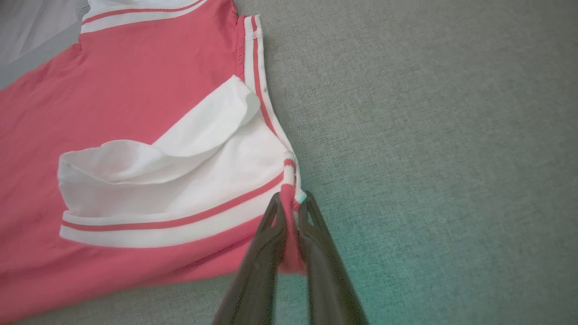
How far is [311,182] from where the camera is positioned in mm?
136

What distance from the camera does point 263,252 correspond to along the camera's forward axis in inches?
2.87

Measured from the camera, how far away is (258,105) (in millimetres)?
134

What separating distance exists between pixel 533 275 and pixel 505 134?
7.7 centimetres

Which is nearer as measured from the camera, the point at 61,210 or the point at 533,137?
the point at 533,137

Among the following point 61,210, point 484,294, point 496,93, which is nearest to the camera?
point 484,294

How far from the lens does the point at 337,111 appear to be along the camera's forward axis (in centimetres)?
14.5

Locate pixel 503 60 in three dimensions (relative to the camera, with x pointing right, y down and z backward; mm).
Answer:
(138, -78, -136)

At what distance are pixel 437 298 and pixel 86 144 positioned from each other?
25.7cm

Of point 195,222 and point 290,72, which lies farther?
point 290,72

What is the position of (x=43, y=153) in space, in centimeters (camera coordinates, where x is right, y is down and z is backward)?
(-20.8, -2.3, -17.8)

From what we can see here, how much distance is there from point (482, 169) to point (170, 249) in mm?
180

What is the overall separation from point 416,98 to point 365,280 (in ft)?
0.376

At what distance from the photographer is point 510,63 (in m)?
0.135

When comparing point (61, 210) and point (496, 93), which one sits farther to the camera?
point (61, 210)

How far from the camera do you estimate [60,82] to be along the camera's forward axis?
0.201m

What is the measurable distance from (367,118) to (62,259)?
214 mm

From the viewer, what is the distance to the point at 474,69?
0.450 ft

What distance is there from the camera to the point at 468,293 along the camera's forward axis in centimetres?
10.9

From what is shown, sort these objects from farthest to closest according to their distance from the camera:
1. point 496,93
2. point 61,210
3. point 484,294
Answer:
point 61,210 → point 496,93 → point 484,294

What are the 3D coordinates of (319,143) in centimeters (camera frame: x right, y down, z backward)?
(1.9, -2.4, -14.1)

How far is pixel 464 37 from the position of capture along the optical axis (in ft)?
0.477

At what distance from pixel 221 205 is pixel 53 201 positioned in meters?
0.145
